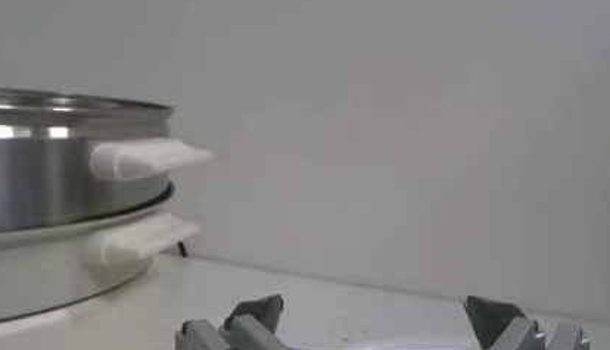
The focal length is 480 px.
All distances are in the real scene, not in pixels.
Query: Distance from point (x=133, y=191) to point (x=601, y=96)? A rough figure will do.
Result: Approximately 19 in
Query: What depth does the camera see point (x=601, y=96) at? A rough figure will do.
Result: Approximately 20 in
Query: Guess how far point (x=351, y=90) is from the lens. A rough figure will do.
Result: Approximately 24 in
Query: Tell me how far into the scene point (x=258, y=177) sits, measured from the camera. A rough figure will do.
Result: Approximately 26 in
Query: Would you say point (x=604, y=144) is behind point (x=133, y=191), depth-wise, from the camera's view?
Result: Yep
